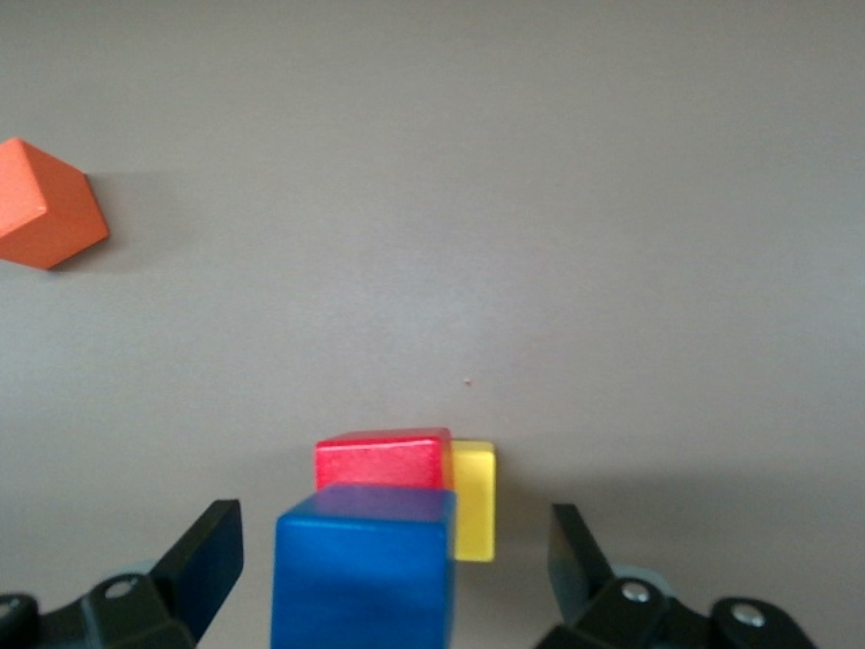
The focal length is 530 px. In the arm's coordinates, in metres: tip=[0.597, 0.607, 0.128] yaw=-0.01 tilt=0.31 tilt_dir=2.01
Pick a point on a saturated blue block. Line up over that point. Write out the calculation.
Saturated blue block: pixel (365, 553)
Spot straight below the gripper: (401, 517)
Offset right in the picture ≈ -0.005 m
Offset up in the picture ≈ -0.004 m
Picture right, in the arm's axes = (cos(yaw), sin(yaw)) = (cos(-0.01), sin(-0.01)) = (1.000, -0.010)
Picture up, in the arm's axes = (-sin(yaw), cos(yaw)) = (0.010, 1.000)
Move = offset right × picture right + offset up × picture up = -0.005 × (1.000, -0.010) + (-0.004) × (0.010, 1.000) = (-0.005, -0.004) m
Target = tip + move = (0.597, 0.607) + (-0.005, -0.004) = (0.592, 0.603) m
Distance to move = √((-0.005)² + (-0.004)²) = 0.006 m
Already lined up (within 0.02 m)? 0.006 < 0.02, so yes
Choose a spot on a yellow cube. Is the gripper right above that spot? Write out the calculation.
Yellow cube: pixel (473, 456)
Spot straight below the gripper: (401, 517)
Offset right in the picture ≈ 0.018 m
Offset up in the picture ≈ 0.012 m
Picture right, in the arm's axes = (cos(yaw), sin(yaw)) = (cos(-0.01), sin(-0.01)) = (1.000, -0.010)
Picture up, in the arm's axes = (-sin(yaw), cos(yaw)) = (0.010, 1.000)
Move = offset right × picture right + offset up × picture up = 0.018 × (1.000, -0.010) + 0.012 × (0.010, 1.000) = (0.018, 0.012) m
Target = tip + move = (0.597, 0.607) + (0.018, 0.012) = (0.615, 0.619) m
Distance to move = √(0.018² + 0.012²) = 0.022 m
Lined up (within 0.02 m)? 0.022 ≥ 0.02, so no
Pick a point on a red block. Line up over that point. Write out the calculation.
Red block: pixel (407, 456)
Spot straight below the gripper: (401, 517)
Offset right in the picture ≈ -0.004 m
Offset up in the picture ≈ 0.016 m
Picture right, in the arm's axes = (cos(yaw), sin(yaw)) = (cos(-0.01), sin(-0.01)) = (1.000, -0.010)
Picture up, in the arm's axes = (-sin(yaw), cos(yaw)) = (0.010, 1.000)
Move = offset right × picture right + offset up × picture up = -0.004 × (1.000, -0.010) + 0.016 × (0.010, 1.000) = (-0.004, 0.016) m
Target = tip + move = (0.597, 0.607) + (-0.004, 0.016) = (0.593, 0.623) m
Distance to move = √((-0.004)² + 0.016²) = 0.016 m
Already lined up (within 0.02 m)? 0.016 < 0.02, so yes
